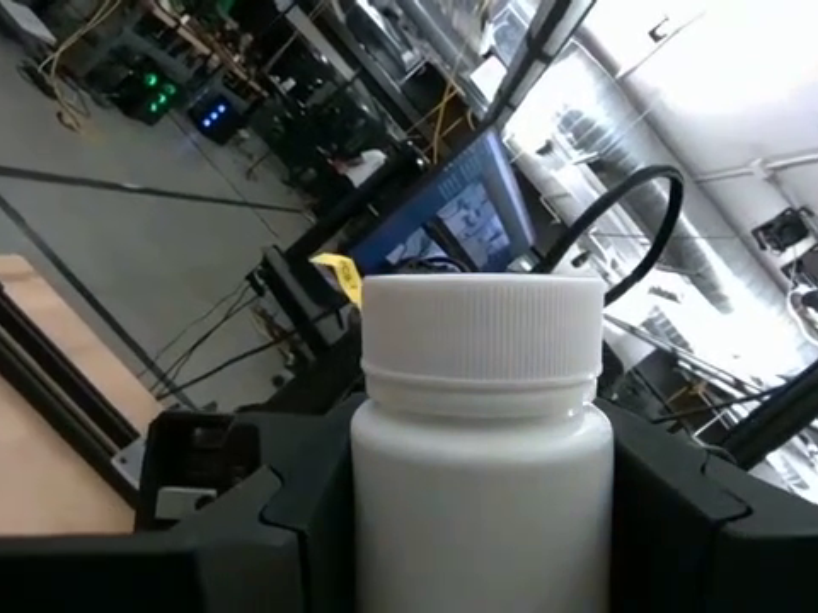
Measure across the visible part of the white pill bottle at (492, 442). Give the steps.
Real span ≈ 3.7 cm
Endpoints: (351, 442), (612, 442)
Span in pixels = 612 − 351 = 261 px
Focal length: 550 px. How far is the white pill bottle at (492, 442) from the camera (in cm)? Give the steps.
Distance from the camera = focal length × real span ÷ span in pixels = 550 × 3.7 ÷ 261 = 7.8 cm
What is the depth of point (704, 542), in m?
0.061
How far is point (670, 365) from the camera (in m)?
4.404
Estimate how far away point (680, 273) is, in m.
4.271
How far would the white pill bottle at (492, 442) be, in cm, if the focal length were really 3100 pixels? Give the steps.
Distance from the camera = focal length × real span ÷ span in pixels = 3100 × 3.7 ÷ 261 = 43.9 cm
